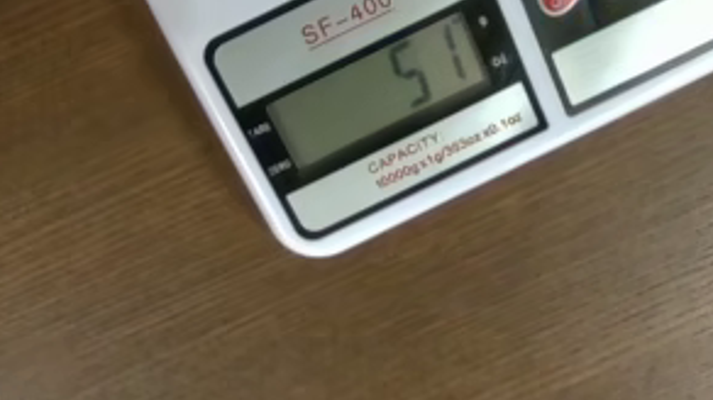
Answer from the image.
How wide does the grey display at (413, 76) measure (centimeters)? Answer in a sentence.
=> From the image, the width of the grey display at (413, 76) is estimated at 1.7 centimeters.
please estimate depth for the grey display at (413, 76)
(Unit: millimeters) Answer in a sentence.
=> From the viewpoint of this photo, the grey display at (413, 76) is 190 millimeters away.
